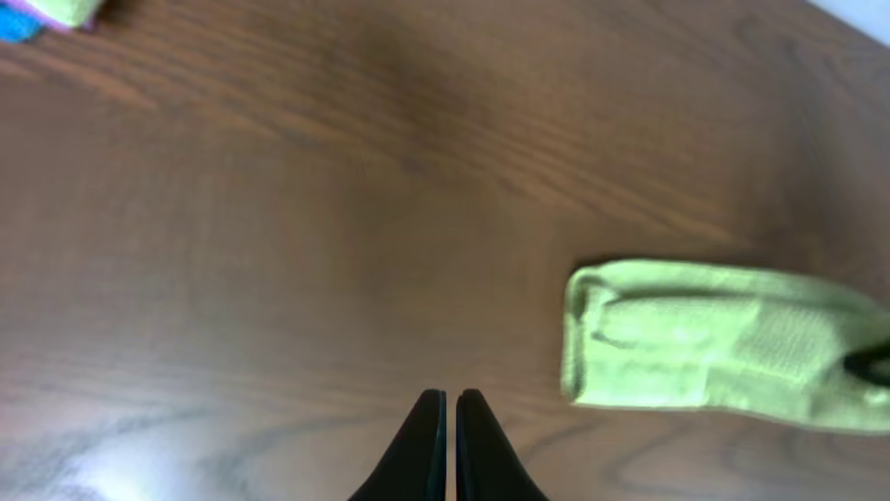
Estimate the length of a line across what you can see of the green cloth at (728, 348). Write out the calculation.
Real size ≈ 13.9 cm
Opposite edges: (723, 407), (737, 268)
Apparent size = sqrt((737 - 723)^2 + (407 - 268)^2) = 140 px
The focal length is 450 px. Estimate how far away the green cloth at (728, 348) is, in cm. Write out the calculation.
Distance from the camera = focal length * real size / apparent size = 450 * 13.9 / 140 = 44.7 cm
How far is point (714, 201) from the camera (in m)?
0.471
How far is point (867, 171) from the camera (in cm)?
59.0
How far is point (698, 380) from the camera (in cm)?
43.4
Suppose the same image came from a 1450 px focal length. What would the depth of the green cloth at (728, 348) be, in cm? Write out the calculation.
Distance from the camera = focal length * real size / apparent size = 1450 * 13.9 / 140 = 144.0 cm
